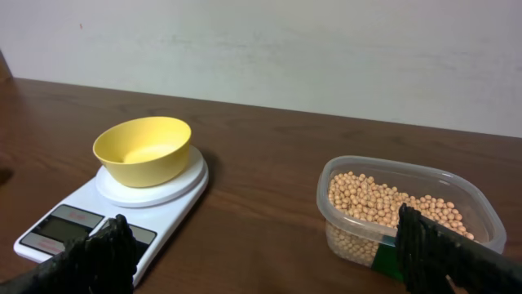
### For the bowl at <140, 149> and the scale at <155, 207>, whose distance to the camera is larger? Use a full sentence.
Of the bowl at <140, 149> and the scale at <155, 207>, the more distant from the viewpoint is the bowl.

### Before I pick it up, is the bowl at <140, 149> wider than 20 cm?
No.

